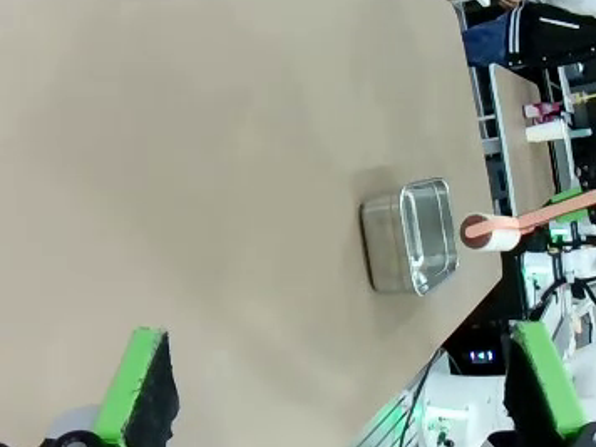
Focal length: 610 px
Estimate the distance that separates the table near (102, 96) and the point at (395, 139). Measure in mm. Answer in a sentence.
The estimated distance from the point at (395, 139) to the table near (102, 96) is 498 mm.
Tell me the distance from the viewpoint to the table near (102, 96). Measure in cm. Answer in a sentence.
Relative to the camera, the table near (102, 96) sits at a depth of 37.4 cm.
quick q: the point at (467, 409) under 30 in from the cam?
no
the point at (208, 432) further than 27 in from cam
no
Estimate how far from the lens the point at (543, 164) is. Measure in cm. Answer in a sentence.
The point at (543, 164) sits 270.5 cm from the camera.
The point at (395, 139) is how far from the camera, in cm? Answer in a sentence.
The distance between the lens and the point at (395, 139) is 79.9 cm.
